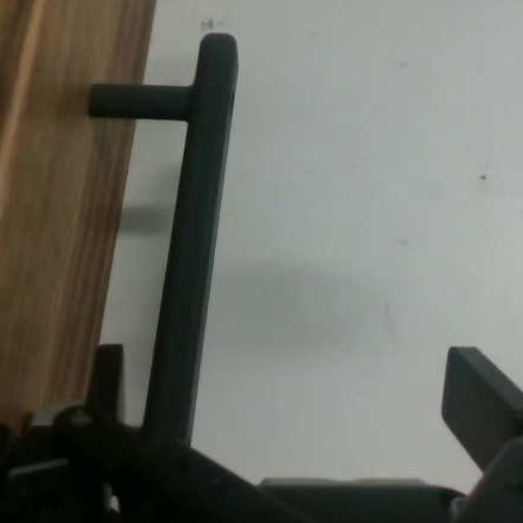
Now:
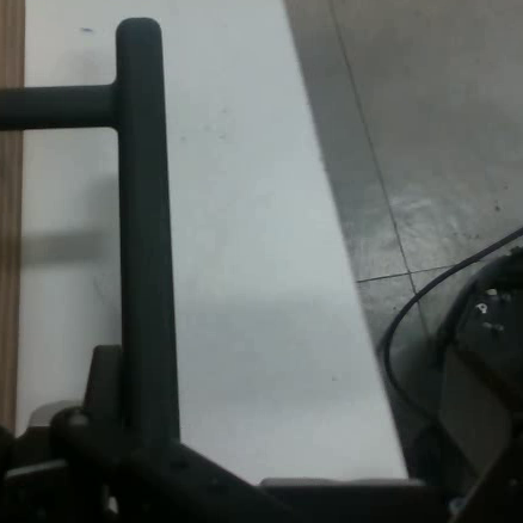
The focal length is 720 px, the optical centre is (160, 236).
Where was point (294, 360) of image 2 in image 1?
out of view
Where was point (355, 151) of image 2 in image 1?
out of view
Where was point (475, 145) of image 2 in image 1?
out of view
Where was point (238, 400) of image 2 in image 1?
out of view
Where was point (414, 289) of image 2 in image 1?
out of view
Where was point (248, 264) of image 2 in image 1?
out of view
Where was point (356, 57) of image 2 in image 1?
out of view
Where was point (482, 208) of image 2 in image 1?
out of view
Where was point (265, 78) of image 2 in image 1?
out of view
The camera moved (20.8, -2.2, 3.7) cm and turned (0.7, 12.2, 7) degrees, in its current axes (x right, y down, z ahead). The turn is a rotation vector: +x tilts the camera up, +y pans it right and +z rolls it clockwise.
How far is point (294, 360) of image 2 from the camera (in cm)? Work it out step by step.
Match in image 1: out of view, so can't triangulate
Depth by eye ≈ 25.7 cm
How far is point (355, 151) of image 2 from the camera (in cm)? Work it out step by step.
Match in image 1: out of view, so can't triangulate
Depth by eye ≈ 93.9 cm
